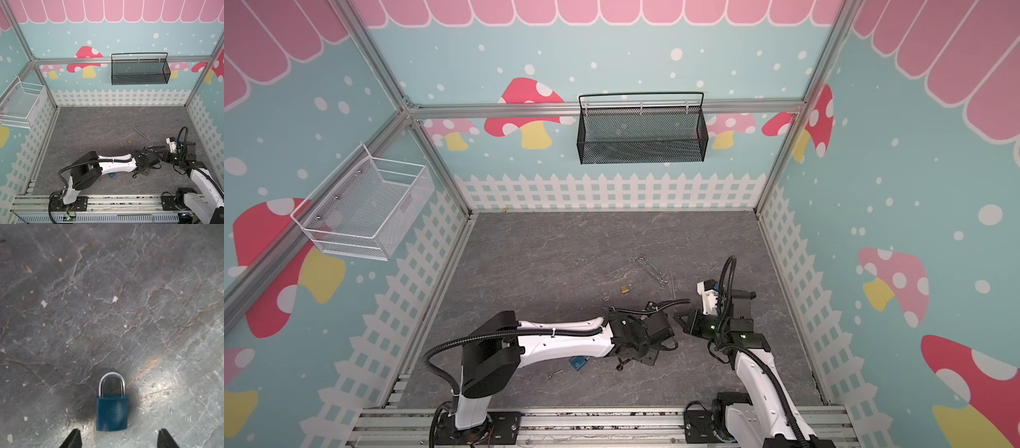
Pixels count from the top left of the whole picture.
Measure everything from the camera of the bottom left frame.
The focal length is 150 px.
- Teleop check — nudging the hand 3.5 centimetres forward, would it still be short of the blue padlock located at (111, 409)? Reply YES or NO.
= NO
